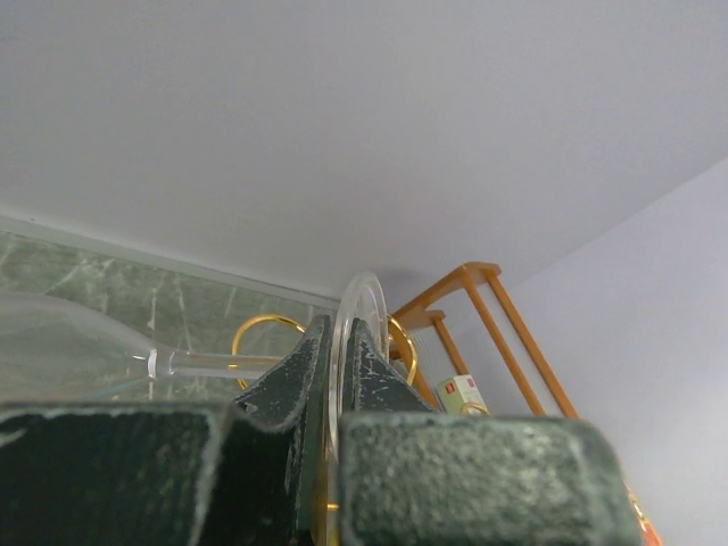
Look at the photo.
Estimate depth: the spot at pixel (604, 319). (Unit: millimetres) 797 millimetres.
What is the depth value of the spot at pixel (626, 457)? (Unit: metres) 0.720 metres.
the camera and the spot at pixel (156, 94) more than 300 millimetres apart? Yes.
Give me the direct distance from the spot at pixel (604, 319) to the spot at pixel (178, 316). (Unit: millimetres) 713 millimetres.
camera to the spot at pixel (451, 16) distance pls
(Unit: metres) 0.437 metres.
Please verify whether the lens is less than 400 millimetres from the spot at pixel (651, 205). No.
